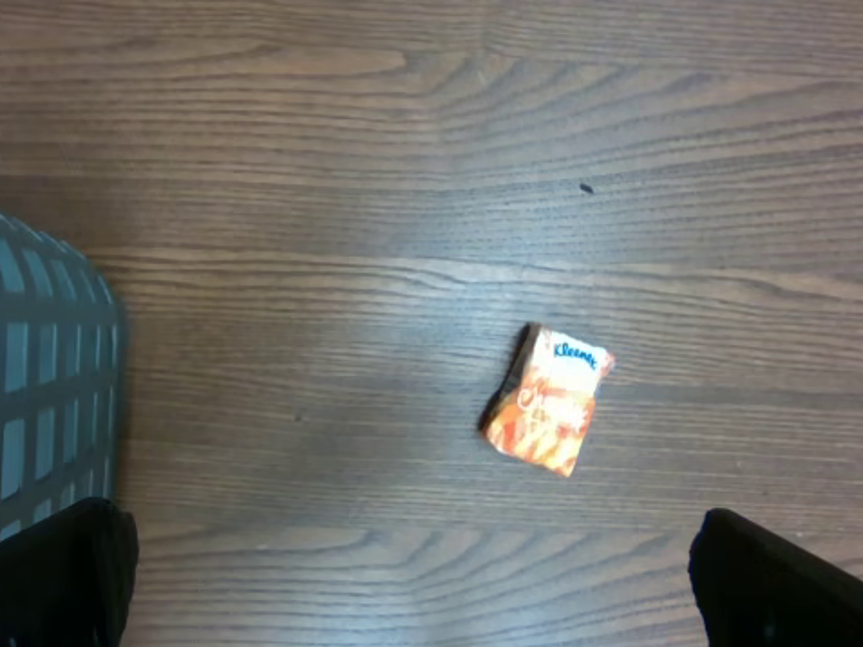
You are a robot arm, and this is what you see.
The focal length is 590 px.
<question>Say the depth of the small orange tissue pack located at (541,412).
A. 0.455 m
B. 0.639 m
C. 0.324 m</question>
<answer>C.</answer>
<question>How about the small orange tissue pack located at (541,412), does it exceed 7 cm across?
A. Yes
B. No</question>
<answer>B.</answer>
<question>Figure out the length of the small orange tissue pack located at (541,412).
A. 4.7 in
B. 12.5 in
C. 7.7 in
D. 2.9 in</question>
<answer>D.</answer>
